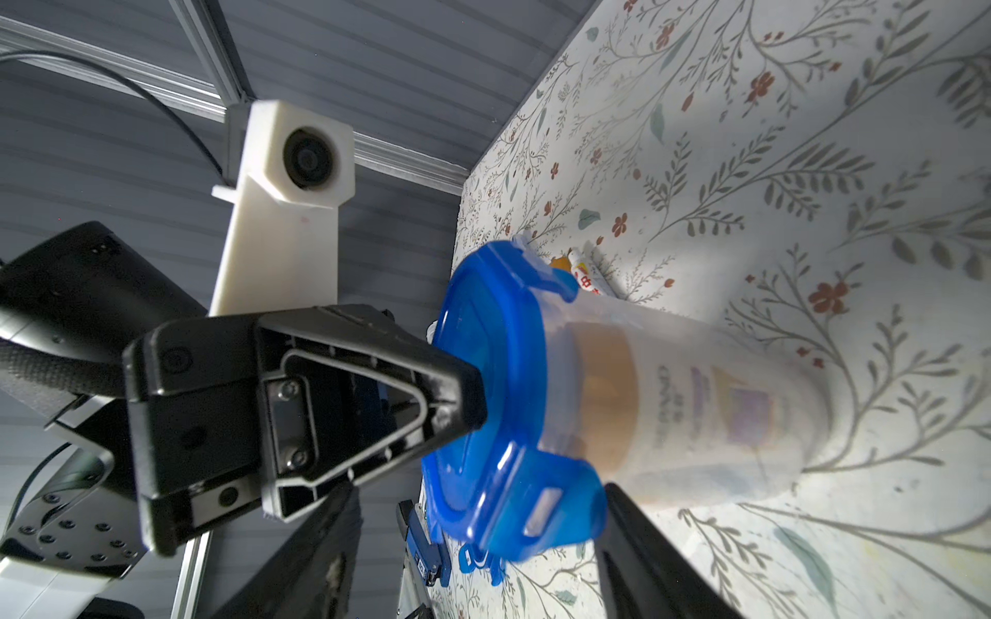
Is the blue clip lid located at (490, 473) less than 0.03m from where the fingers end? Answer yes or no.
Answer: yes
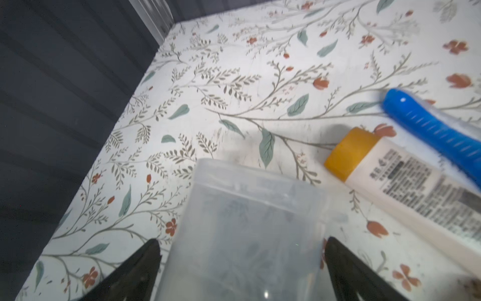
Is the bottle located at (435, 206) less than 0.06m from where the fingers end? Answer yes or no.
Answer: no
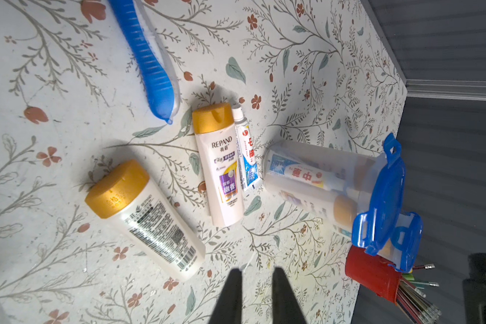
Is the toothpaste tube located at (251, 179) less than 0.27m from where the fingers end? Answer yes or no.
Answer: yes
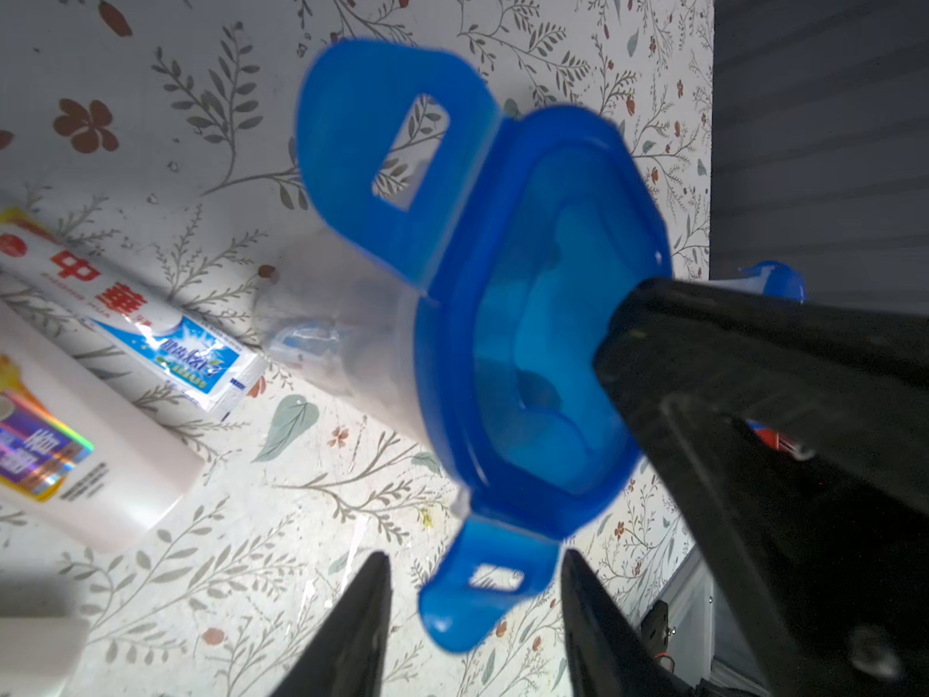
Is the toothpaste tube less than 0.089m from where the fingers end? Answer yes or no.
Answer: no
